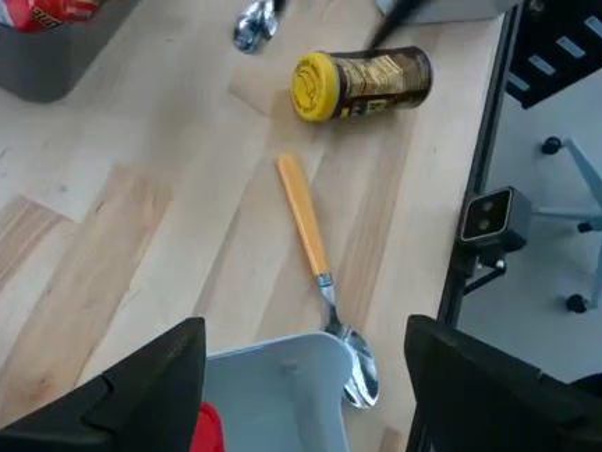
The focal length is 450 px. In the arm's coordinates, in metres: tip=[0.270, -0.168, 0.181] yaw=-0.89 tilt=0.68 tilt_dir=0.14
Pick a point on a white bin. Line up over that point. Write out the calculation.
White bin: at (273, 381)
Going straight down, the gripper lands at: (165, 348)
Offset right in the image ~ 0.073 m
Offset up in the image ~ -0.022 m
Image right, in the arm's axes = (cos(yaw), sin(yaw)) = (cos(-0.89), sin(-0.89)) = (0.629, -0.777)
Image up, in the arm's axes = (-sin(yaw), cos(yaw)) = (0.777, 0.629)
Move = offset right * image right + offset up * image up = 0.073 * (0.629, -0.777) + (-0.022) * (0.777, 0.629) = (0.029, -0.071) m
Goal = tip + move = (0.270, -0.168) + (0.029, -0.071) = (0.299, -0.239) m
Length of the move = sqrt(0.029**2 + (-0.071)**2) = 0.077 m
Lined up before the move (within 0.02 m)? 0.077 >= 0.02, so no
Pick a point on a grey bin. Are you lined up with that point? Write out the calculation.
Grey bin: at (35, 63)
Going straight down, the gripper lands at: (165, 348)
Offset right in the image ~ -0.089 m
Offset up in the image ~ 0.161 m
Image right, in the arm's axes = (cos(yaw), sin(yaw)) = (cos(-0.89), sin(-0.89)) = (0.629, -0.777)
Image up, in the arm's axes = (-sin(yaw), cos(yaw)) = (0.777, 0.629)
Move = offset right * image right + offset up * image up = -0.089 * (0.629, -0.777) + 0.161 * (0.777, 0.629) = (0.069, 0.170) m
Goal = tip + move = (0.270, -0.168) + (0.069, 0.170) = (0.339, 0.002) m
Length of the move = sqrt(0.069**2 + 0.170**2) = 0.183 m
Lined up (within 0.02 m)? 0.183 >= 0.02, so no
